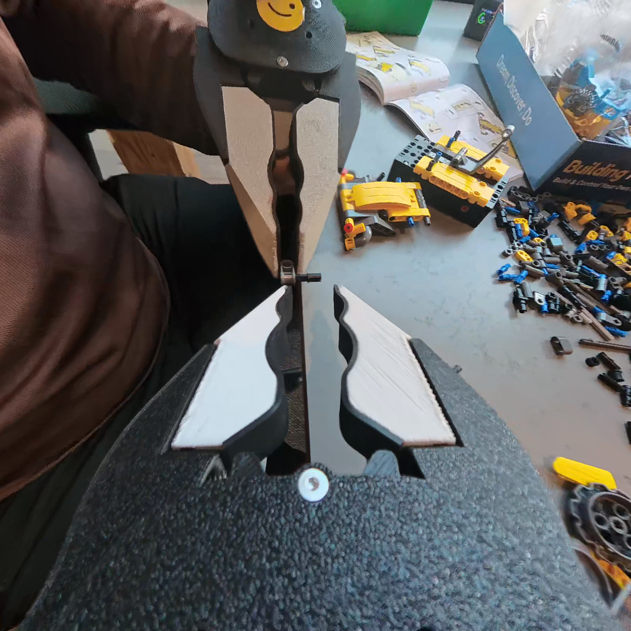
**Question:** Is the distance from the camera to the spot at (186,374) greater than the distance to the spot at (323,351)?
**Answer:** no

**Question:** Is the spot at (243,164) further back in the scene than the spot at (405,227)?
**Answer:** no

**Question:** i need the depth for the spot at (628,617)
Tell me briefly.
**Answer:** 0.134 meters, roughly.

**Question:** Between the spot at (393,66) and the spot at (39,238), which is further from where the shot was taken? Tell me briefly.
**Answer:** The spot at (393,66) is farther.

